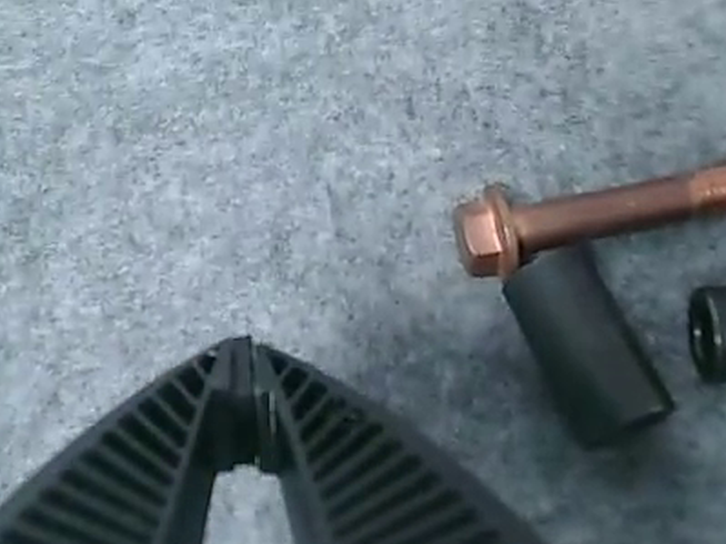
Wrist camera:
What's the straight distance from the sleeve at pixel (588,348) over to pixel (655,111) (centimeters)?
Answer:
6.4
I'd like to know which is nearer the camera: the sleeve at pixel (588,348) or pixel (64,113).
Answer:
sleeve at pixel (588,348)
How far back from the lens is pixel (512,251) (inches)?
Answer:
6.4
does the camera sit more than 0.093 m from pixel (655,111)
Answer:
Yes
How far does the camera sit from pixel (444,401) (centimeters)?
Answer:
16.9
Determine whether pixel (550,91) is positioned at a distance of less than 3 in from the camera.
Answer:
No
